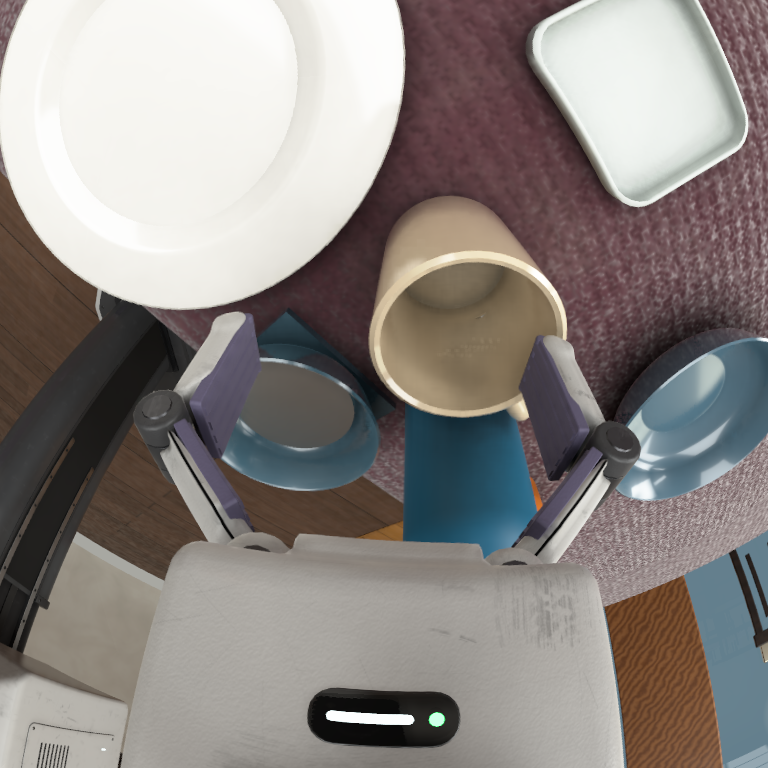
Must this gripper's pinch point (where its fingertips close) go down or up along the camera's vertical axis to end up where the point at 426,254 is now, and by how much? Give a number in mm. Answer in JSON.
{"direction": "up", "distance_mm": 32}

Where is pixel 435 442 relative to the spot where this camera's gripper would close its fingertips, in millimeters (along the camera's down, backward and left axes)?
(41, -56, -22)

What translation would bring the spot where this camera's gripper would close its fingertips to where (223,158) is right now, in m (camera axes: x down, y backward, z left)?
(-0.108, -0.039, 0.088)

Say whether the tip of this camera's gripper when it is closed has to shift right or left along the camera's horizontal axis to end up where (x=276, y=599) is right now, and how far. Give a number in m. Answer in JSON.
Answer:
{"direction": "left", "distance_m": 0.018}

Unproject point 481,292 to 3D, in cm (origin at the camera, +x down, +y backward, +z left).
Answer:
(-5.3, -22.1, -5.7)

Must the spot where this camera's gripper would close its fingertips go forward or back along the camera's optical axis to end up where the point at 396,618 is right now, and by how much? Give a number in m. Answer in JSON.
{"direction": "back", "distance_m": 0.088}

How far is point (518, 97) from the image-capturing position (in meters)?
0.152

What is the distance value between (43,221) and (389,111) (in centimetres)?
23.1

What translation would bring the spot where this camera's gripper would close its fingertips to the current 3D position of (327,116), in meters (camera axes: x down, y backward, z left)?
(-0.112, -0.018, 0.029)

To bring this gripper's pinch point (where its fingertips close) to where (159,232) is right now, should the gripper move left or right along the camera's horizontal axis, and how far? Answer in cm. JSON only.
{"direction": "left", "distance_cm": 13.8}

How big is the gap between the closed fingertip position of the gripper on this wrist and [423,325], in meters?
0.079

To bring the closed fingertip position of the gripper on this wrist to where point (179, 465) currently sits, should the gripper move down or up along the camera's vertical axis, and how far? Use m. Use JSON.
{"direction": "down", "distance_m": 0.032}

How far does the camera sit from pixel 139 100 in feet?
0.483

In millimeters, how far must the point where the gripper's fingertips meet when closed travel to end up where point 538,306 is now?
71

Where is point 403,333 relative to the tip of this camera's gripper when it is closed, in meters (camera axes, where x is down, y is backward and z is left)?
(-0.013, -0.055, -0.006)

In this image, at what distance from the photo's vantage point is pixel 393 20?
0.393 feet

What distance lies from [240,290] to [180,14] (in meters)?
0.165

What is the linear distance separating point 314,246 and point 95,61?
181 mm

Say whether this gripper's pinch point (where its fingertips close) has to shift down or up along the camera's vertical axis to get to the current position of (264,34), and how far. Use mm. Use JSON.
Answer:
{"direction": "up", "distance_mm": 156}

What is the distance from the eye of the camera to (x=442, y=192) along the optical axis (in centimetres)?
19.0
